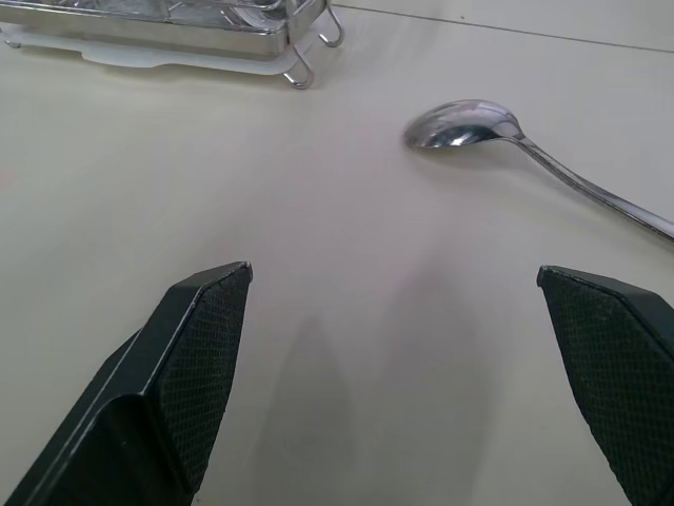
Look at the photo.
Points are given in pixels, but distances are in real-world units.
[request] Straight-line distance, the point at (429, 310) to the point at (198, 65)? No need to be exact.
[reply] Estimated: 18 cm.
[request] Camera-to-point at (438, 135) range? No need to be exact.
[reply] That's 18 cm.
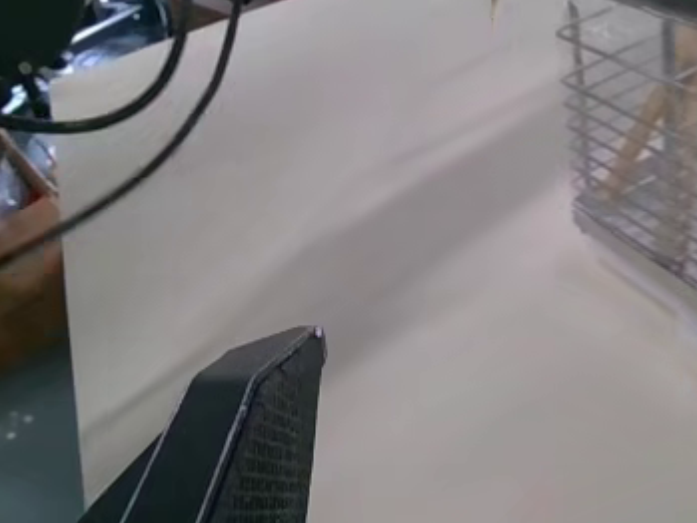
[request] Straight-line distance, the point at (214, 382) to the point at (316, 304)? No need to be exact.
[reply] Estimated: 31 cm.
[request] Camera-to-point at (220, 460) range? No need to be exact.
[reply] That's 7 cm.
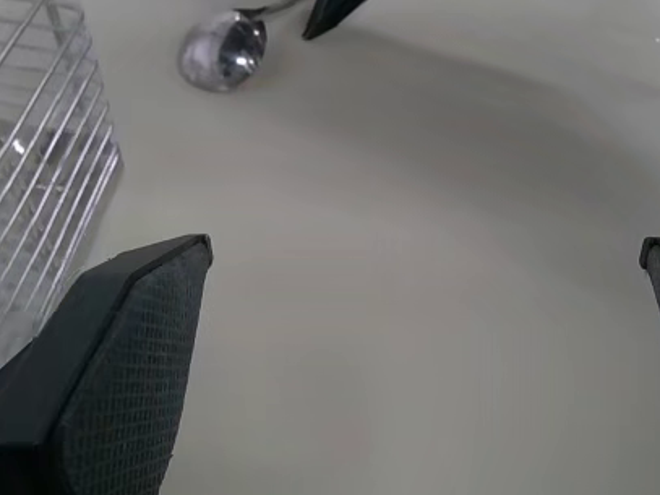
[request] Straight-line distance, the point at (30, 190) to the point at (422, 39)? No need to be exact.
[reply] Estimated: 23 cm.
[request] Camera-to-point at (422, 39) range? No need to be exact.
[reply] That's 34 cm.
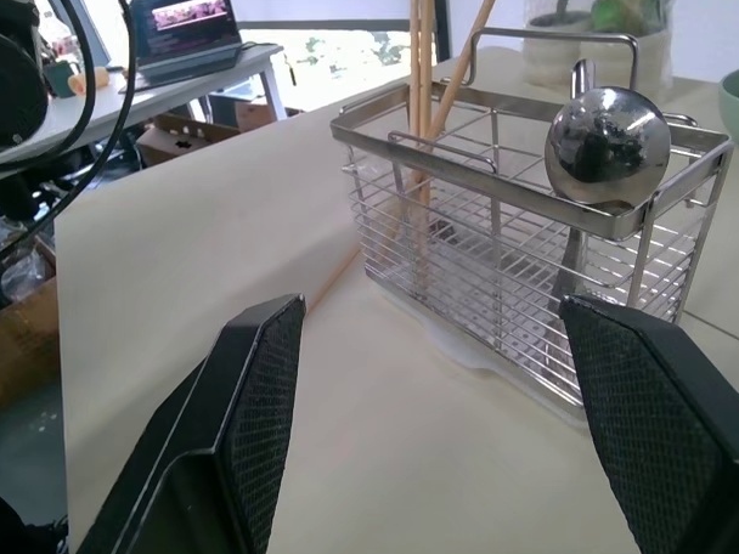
[request] Straight-line distance, the point at (90, 468) to the point at (519, 199)? No need to be exact.
[reply] Estimated: 30 cm.
[request] Camera-to-point at (636, 507) range? No need to be exact.
[reply] That's 7 cm.
